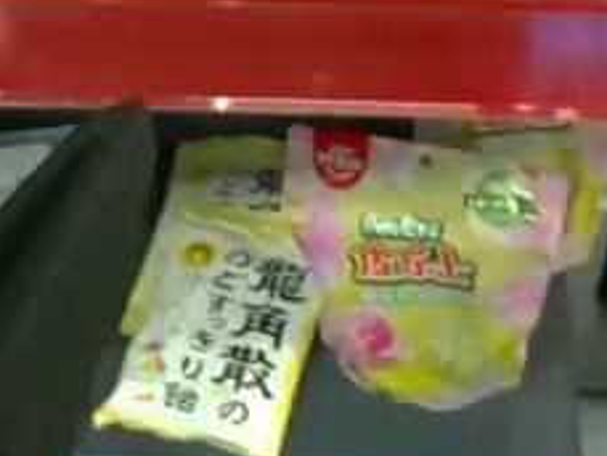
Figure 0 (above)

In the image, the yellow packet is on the right.
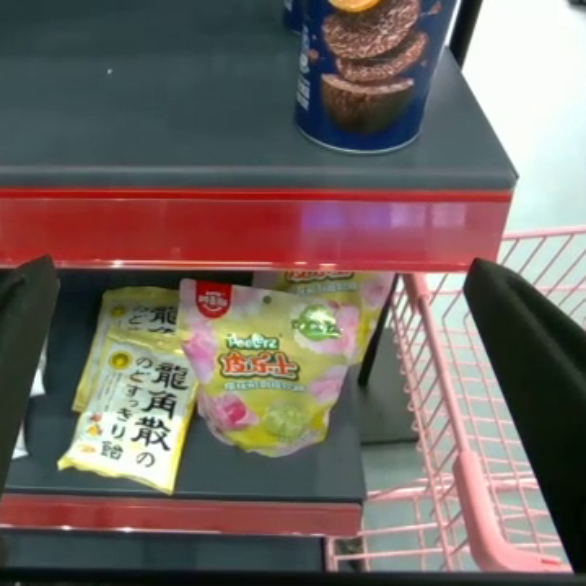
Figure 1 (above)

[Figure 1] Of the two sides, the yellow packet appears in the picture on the left.
